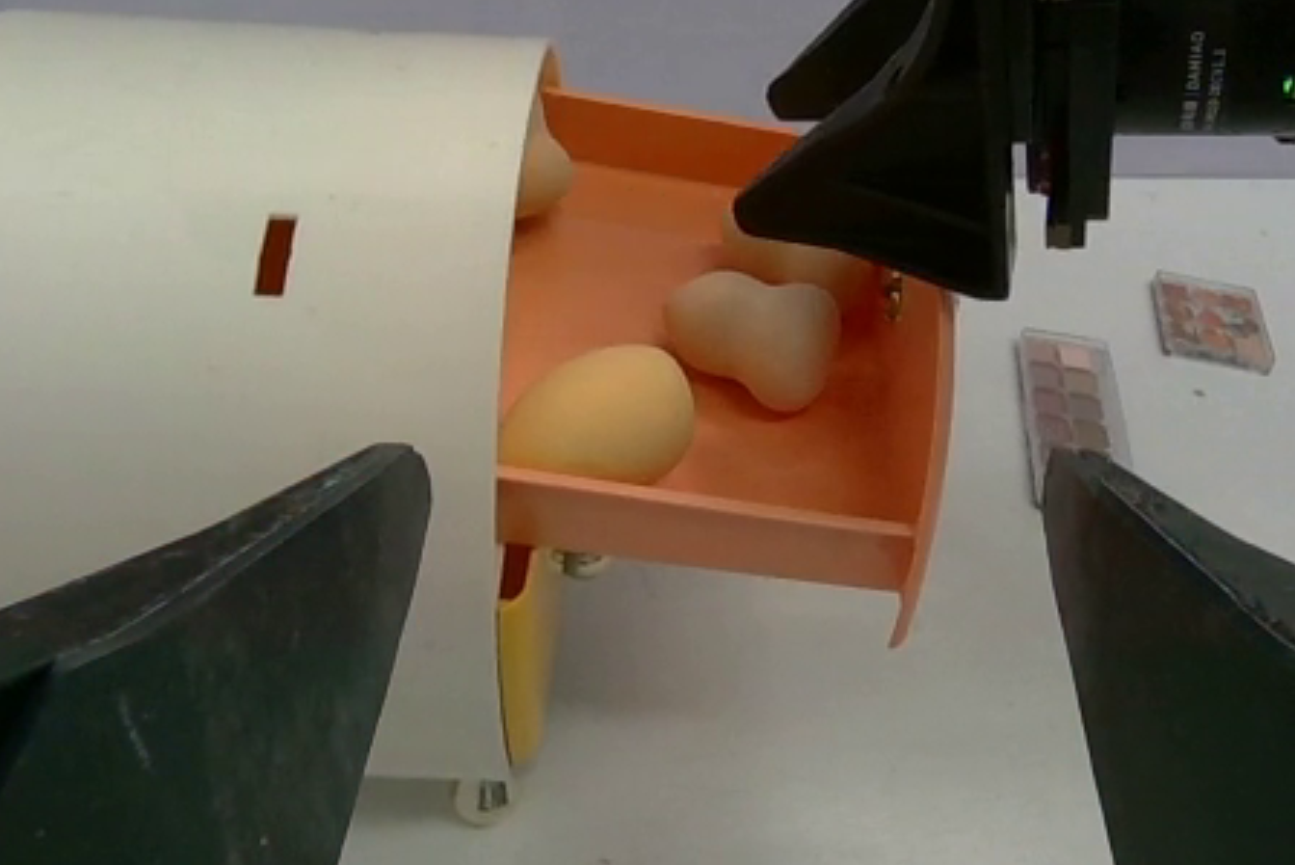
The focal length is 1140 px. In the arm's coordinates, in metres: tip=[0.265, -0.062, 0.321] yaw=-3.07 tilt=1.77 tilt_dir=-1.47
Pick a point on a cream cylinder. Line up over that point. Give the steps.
Cream cylinder: at (108, 363)
Going straight down, the gripper lands: below the picture
Gap right in the picture ~ -0.140 m
Gap up in the picture ~ 0.095 m
Picture right, in the arm's axes = (cos(yaw), sin(yaw)) = (cos(-3.07), sin(-3.07)) = (-0.997, -0.072)
Picture up, in the arm's axes = (-sin(yaw), cos(yaw)) = (0.072, -0.997)
Move = gap right * picture right + gap up * picture up = -0.140 * (-0.997, -0.072) + 0.095 * (0.072, -0.997) = (0.146, -0.085) m
Goal = tip + move = (0.265, -0.062) + (0.146, -0.085) = (0.411, -0.147) m
Distance to move = sqrt(0.146**2 + (-0.085)**2) = 0.169 m
Lined up already (within 0.02 m)? 0.169 >= 0.02, so no
